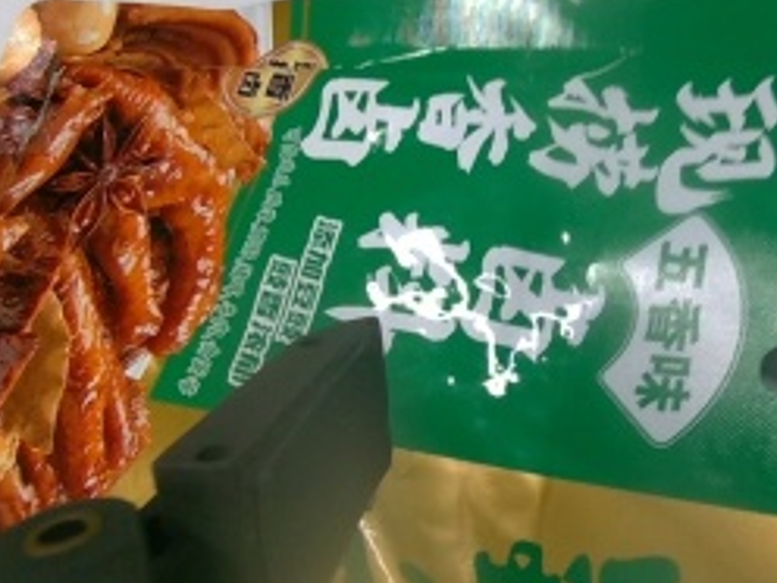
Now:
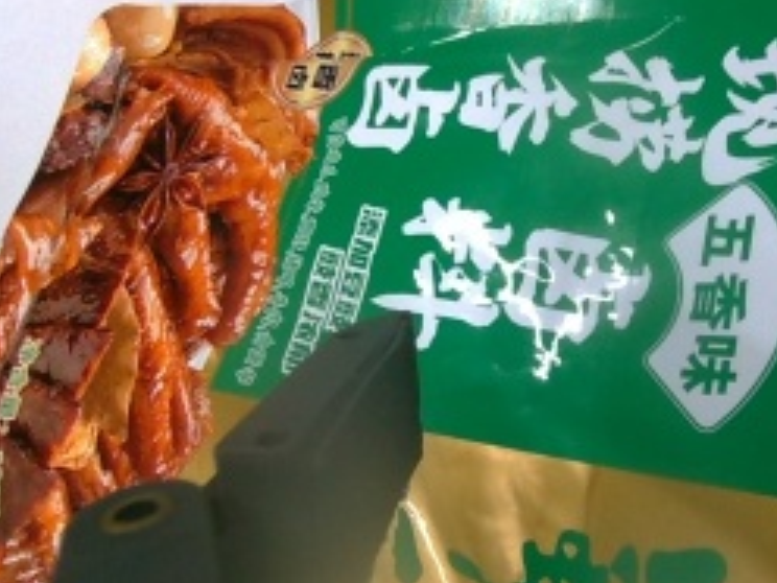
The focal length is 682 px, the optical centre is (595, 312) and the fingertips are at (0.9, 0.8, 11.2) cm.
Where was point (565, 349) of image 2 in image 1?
[521, 364]
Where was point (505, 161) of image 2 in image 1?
[465, 179]
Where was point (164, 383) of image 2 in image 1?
[97, 393]
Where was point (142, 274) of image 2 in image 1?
[74, 278]
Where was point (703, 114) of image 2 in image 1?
[657, 144]
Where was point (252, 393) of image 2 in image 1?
[196, 403]
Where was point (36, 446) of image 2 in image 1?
out of view
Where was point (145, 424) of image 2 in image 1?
[74, 435]
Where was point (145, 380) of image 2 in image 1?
[76, 389]
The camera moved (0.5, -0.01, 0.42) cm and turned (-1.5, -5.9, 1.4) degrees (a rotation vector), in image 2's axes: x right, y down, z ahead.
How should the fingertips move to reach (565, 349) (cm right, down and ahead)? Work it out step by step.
Same point in image 1: (521, 364)
Lens distortion: small
Without the rotation = (521, 364) rotated by (1.5, 5.9, -1.4) degrees = (593, 347)
Parallax in x = 593 - 565 = 28 px
Pixels from centre = 593 - 595 = -2 px
Depth = (focal length * move right - pixels from centre * move ahead) / parallax = (682 * 0.5 - (-2) * 0.42) / 28 = (341 - (-0.84)) / 28 = 341.84 / 28 = 12.2 cm
Right of the camera = (x - centre x) * depth / focal length = (565 - 595) * 12.2 / 682 = -0.5 cm
Down from the camera = (y - centre y) * depth / focal length = (349 - 312) * 12.2 / 682 = 0.7 cm
Offset = (right, down, depth) - fingertips = (-0.5, 0.7, 12.2) - (0.9, 0.8, 11.2) = (-1.4, -0.1, 1.0) cm
Is that point where the fingertips would close? maybe
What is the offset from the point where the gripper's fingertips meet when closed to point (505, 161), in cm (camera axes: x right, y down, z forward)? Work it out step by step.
Same point in image 1: (465, 179)
Lens distortion: small
Without the rotation = (465, 179) rotated by (1.5, 5.9, -1.4) degrees = (533, 165)
Parallax in x = 533 - 505 = 28 px
Pixels from centre = 533 - 595 = -62 px
Depth = (focal length * move right - pixels from centre * move ahead) / parallax = (682 * 0.5 - (-62) * 0.42) / 28 = (341 - (-26.04)) / 28 = 367.04 / 28 = 13.1 cm
Right of the camera = (x - centre x) * depth / focal length = (505 - 595) * 13.1 / 682 = -1.7 cm
Down from the camera = (y - centre y) * depth / focal length = (161 - 312) * 13.1 / 682 = -2.9 cm
Offset = (right, down, depth) - fingertips = (-1.7, -2.9, 13.1) - (0.9, 0.8, 11.2) = (-2.6, -3.7, 1.9) cm
Is that point where the fingertips would close? no
